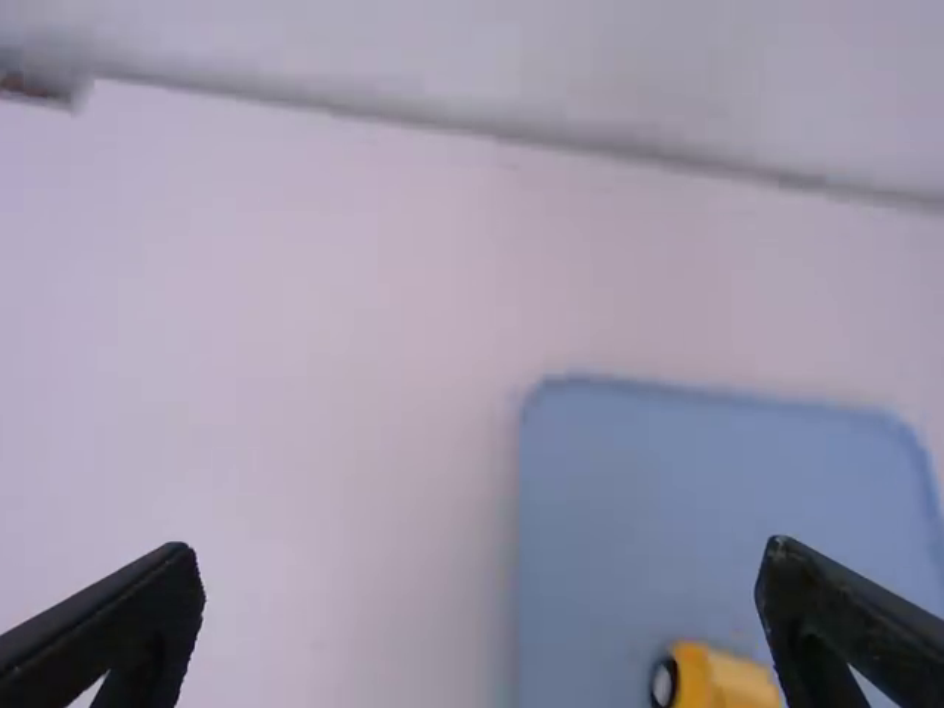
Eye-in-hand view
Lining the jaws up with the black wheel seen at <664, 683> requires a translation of 0.100m to the right and 0.216m down.
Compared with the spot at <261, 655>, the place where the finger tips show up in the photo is higher.
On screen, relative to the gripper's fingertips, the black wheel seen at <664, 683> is lower.
